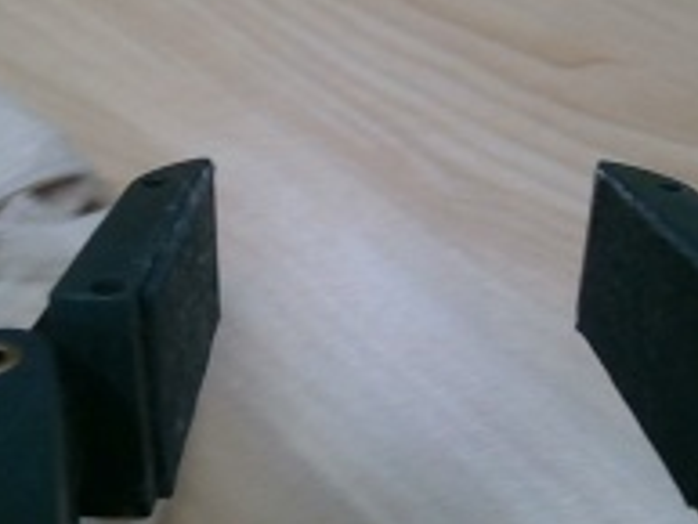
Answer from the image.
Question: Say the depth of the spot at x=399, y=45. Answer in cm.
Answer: 22

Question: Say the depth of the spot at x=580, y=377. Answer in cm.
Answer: 17

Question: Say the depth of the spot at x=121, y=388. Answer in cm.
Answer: 7

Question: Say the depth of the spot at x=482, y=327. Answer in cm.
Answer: 17

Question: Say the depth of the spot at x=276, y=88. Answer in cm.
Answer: 21

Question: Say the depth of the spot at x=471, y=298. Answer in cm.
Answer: 18

